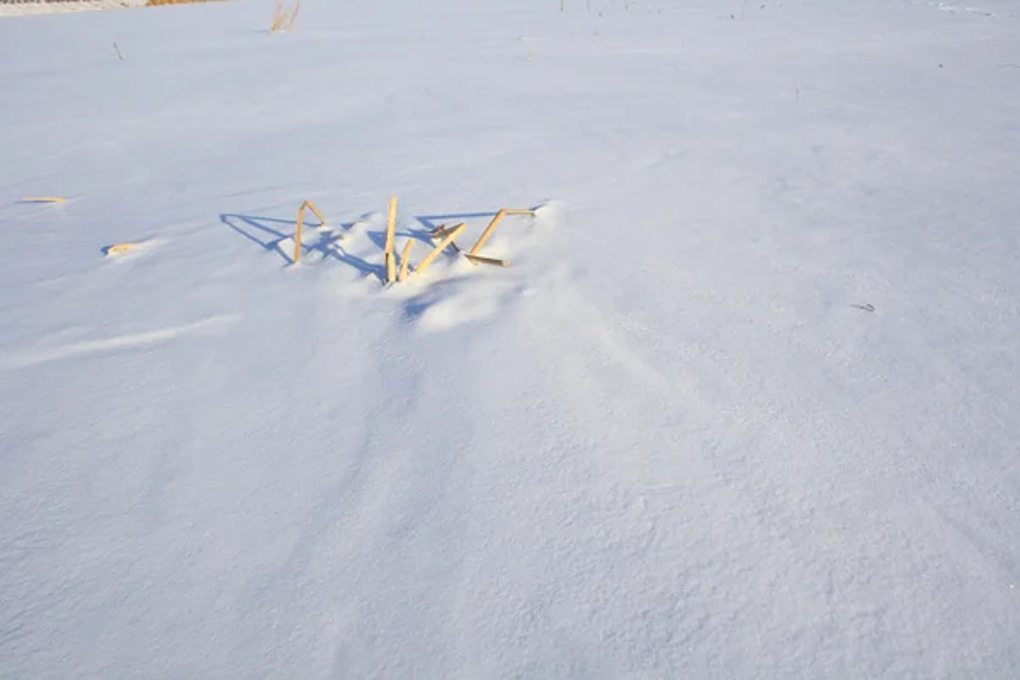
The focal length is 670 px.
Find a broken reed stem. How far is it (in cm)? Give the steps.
Location: (390, 242)
Opposite edges: (390, 283), (395, 196)
Size in pixels = √((395 − 390)² + (283 − 196)²) = 87 px
True size ≈ 18.0 cm
Distance = focal length × true size ÷ size in pixels = 670 × 18.0 ÷ 87 = 138.6 cm
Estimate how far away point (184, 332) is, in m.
1.283
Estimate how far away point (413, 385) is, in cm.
112.8
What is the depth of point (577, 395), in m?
1.089
